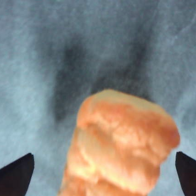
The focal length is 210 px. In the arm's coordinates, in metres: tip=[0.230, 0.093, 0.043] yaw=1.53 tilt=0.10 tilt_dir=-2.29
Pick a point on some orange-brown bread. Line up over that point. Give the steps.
Orange-brown bread: at (119, 152)
Spot straight below the gripper: (106, 159)
Error right in the image ≈ 0.007 m
Error up in the image ≈ 0.013 m
Image right, in the arm's axes = (cos(yaw), sin(yaw)) = (cos(1.53), sin(1.53)) = (0.041, 0.999)
Image up, in the arm's axes = (-sin(yaw), cos(yaw)) = (-0.999, 0.041)
Move = error right × image right + error up × image up = 0.007 × (0.041, 0.999) + 0.013 × (-0.999, 0.041) = (-0.013, 0.008) m
Goal = tip + move = (0.230, 0.093) + (-0.013, 0.008) = (0.217, 0.101) m
Length of the move = √((-0.013)² + 0.008²) = 0.015 m
Lined up before the move (within 0.02 m)? 0.015 < 0.02, so yes
